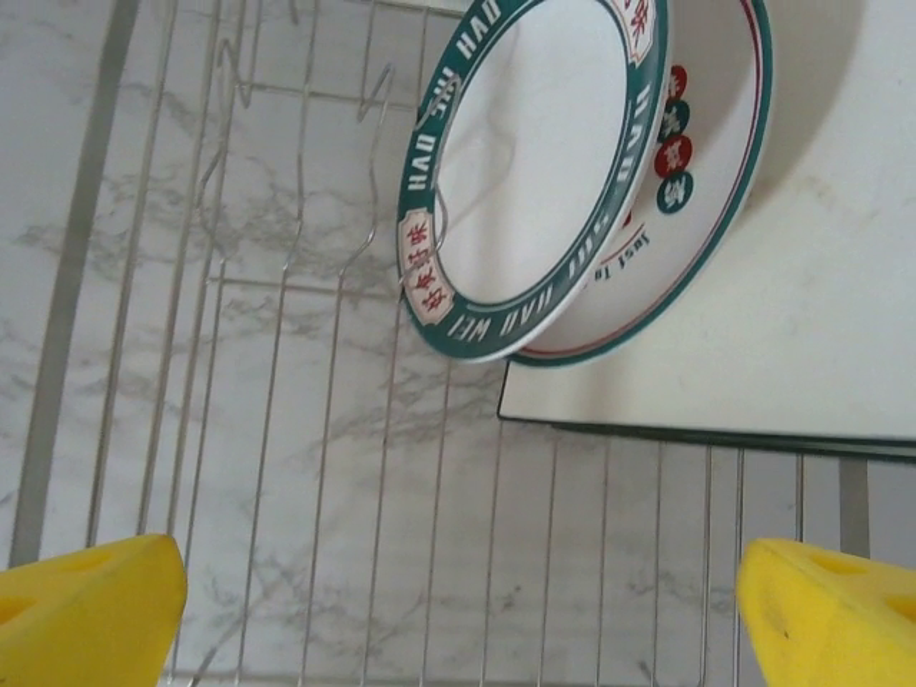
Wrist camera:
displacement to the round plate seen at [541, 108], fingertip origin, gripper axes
right: 3.2 cm, then up: 6.5 cm, then forward: 18.6 cm
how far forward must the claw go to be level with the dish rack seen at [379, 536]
approximately 16.7 cm
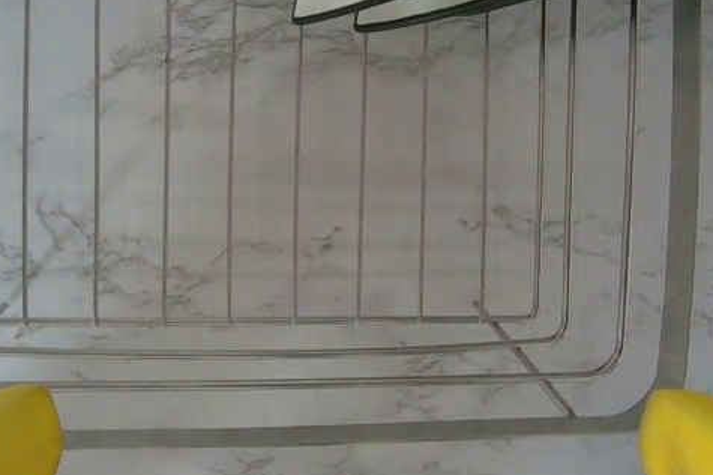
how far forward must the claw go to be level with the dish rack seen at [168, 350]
approximately 16.2 cm
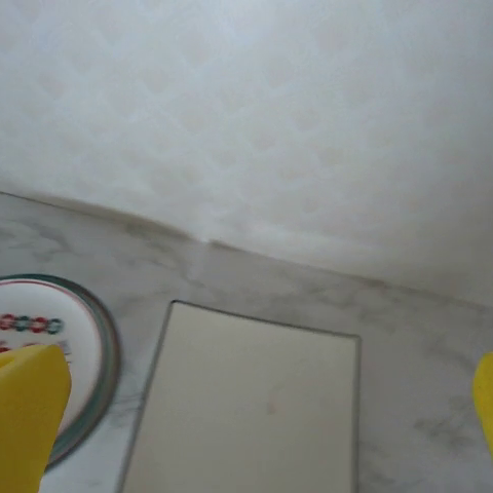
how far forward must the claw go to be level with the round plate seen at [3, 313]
approximately 23.5 cm
